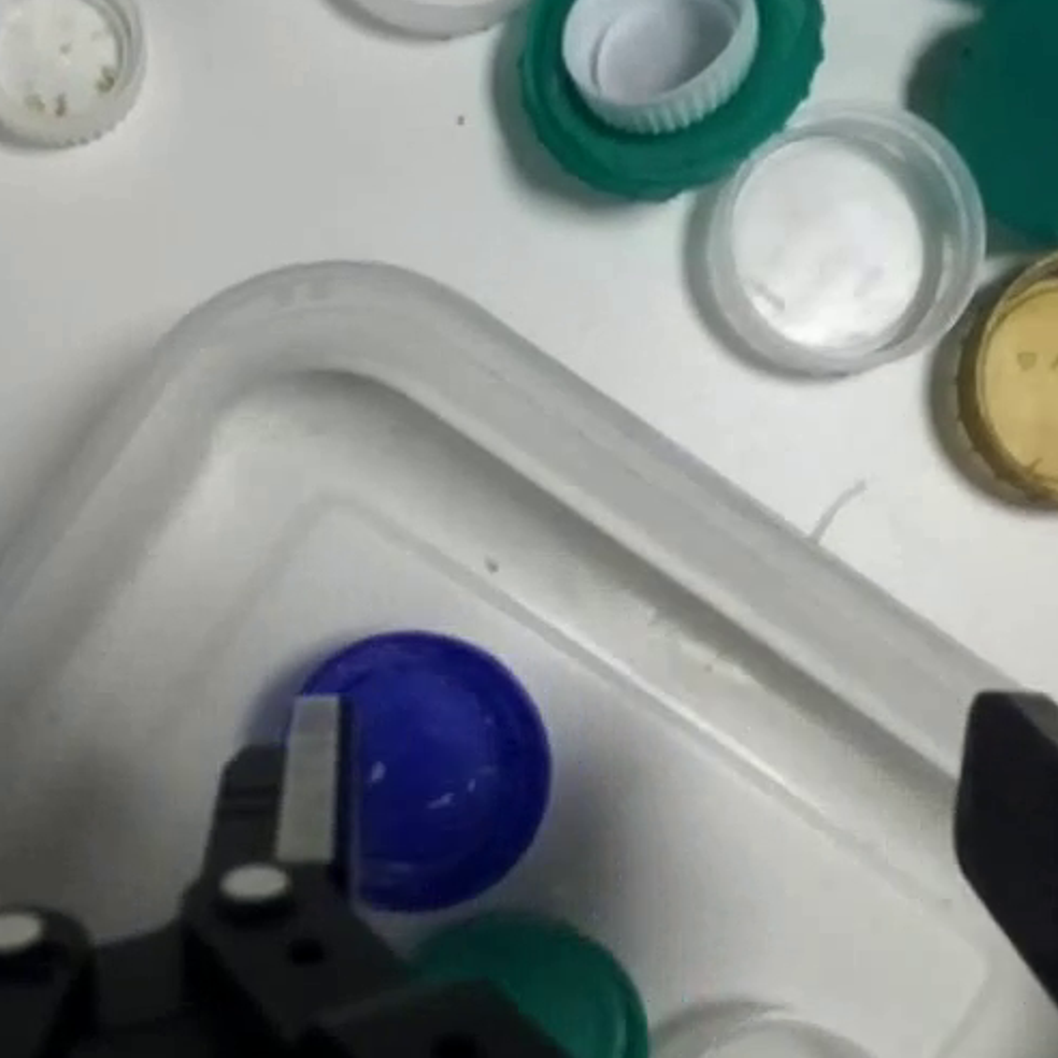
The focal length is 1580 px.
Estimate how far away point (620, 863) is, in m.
0.242
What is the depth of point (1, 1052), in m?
0.103
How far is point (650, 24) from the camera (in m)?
0.232
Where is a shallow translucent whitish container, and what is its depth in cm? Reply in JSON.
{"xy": [353, 474], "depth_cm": 23.9}
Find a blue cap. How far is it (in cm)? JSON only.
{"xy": [450, 742], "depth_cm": 22.8}
